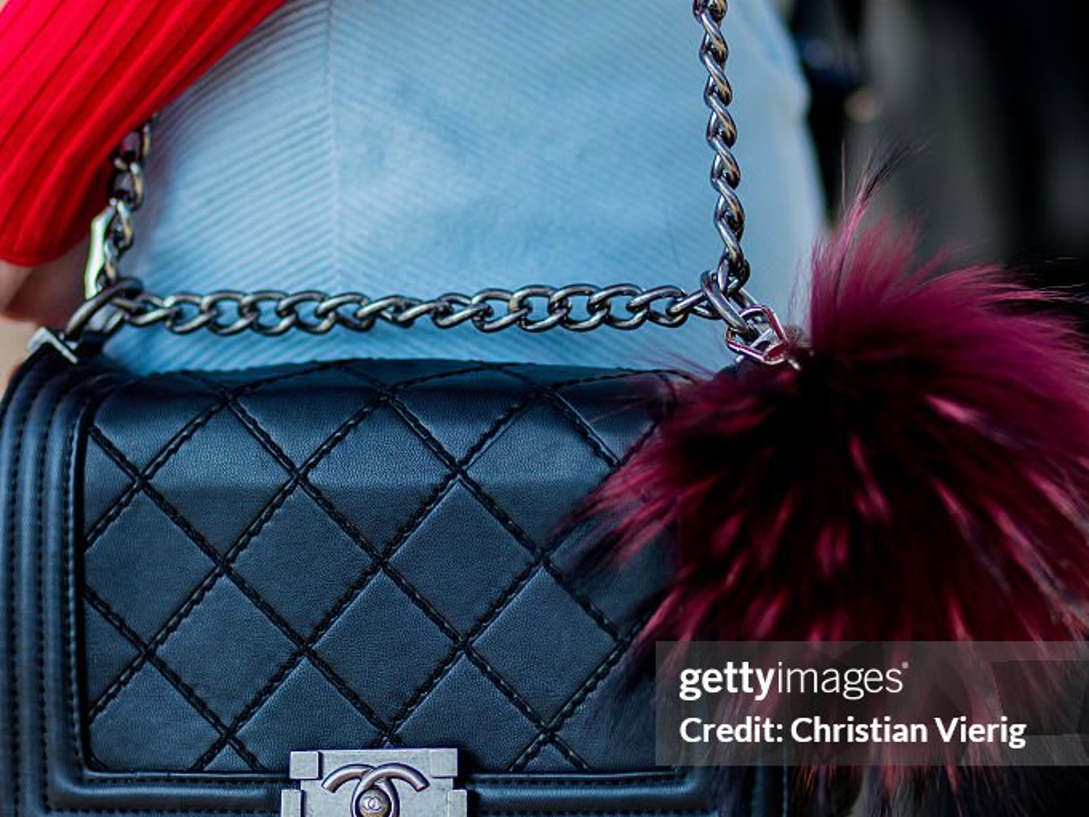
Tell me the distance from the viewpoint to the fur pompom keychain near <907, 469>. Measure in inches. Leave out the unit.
25
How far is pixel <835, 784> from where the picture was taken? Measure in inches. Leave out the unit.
26
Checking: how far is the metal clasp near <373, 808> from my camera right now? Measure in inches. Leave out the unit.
26
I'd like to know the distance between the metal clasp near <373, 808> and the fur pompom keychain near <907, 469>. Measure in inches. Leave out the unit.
8
